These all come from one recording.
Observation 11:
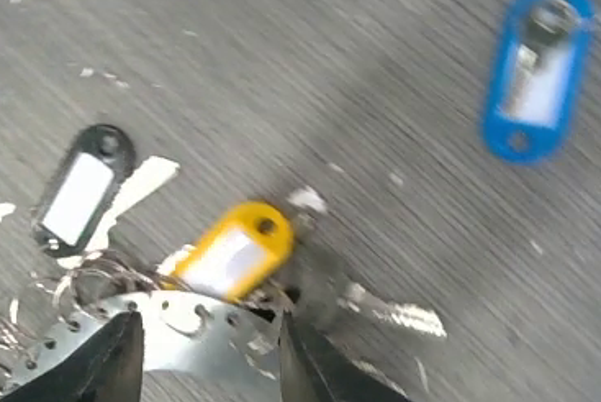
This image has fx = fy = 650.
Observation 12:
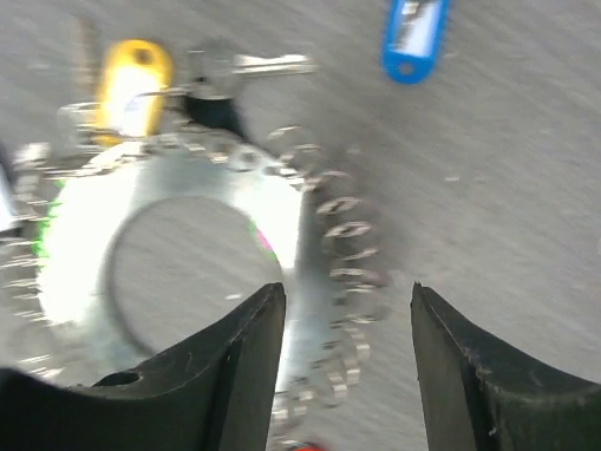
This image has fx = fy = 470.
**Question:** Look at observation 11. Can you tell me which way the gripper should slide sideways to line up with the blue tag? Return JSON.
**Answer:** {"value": "right"}

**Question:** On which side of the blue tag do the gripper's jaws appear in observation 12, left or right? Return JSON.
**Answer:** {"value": "left"}

